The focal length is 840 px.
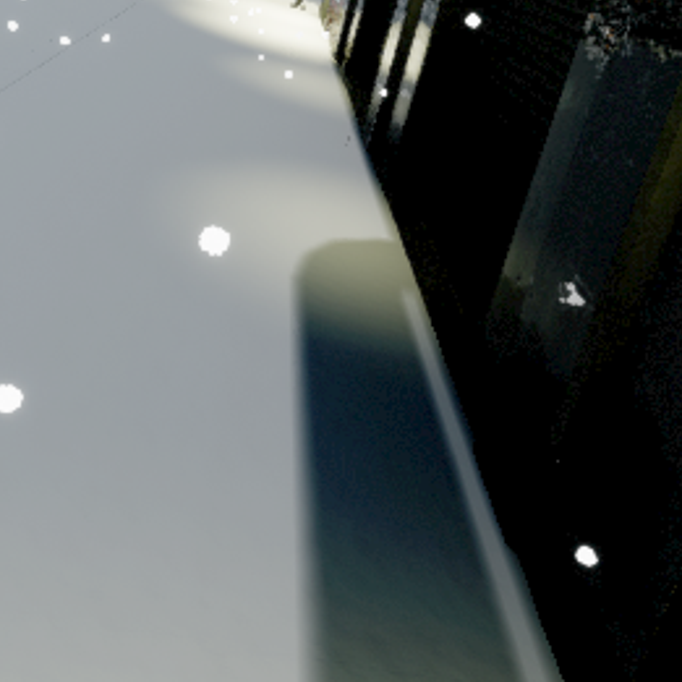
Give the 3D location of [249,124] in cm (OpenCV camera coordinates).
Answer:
(-134, -320, 1182)

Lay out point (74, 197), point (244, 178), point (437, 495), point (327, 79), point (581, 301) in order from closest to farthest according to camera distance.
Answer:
point (581, 301), point (437, 495), point (74, 197), point (244, 178), point (327, 79)

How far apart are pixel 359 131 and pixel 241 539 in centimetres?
962

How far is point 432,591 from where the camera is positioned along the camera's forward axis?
4661 millimetres

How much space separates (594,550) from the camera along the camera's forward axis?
460cm

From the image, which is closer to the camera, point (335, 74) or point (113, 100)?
point (113, 100)

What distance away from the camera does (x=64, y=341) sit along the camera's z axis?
5.67 metres

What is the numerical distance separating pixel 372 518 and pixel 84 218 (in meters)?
4.04

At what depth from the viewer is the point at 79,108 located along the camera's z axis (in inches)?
407

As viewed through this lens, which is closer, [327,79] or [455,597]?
[455,597]

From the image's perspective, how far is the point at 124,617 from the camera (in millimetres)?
3991

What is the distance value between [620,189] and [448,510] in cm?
215

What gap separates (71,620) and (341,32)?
17.1 meters

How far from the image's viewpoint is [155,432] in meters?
5.14

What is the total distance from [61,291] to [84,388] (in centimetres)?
125

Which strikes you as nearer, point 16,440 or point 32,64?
point 16,440

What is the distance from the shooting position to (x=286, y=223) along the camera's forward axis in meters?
8.66

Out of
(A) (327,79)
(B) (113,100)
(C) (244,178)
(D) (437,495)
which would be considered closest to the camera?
(D) (437,495)

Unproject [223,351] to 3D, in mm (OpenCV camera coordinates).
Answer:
(-839, 20, 6114)

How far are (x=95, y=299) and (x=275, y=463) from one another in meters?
2.06

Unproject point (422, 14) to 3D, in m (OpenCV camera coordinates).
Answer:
(1.15, -4.58, 11.02)

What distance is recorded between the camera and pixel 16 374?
5236 millimetres

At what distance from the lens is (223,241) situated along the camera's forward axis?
4.70m
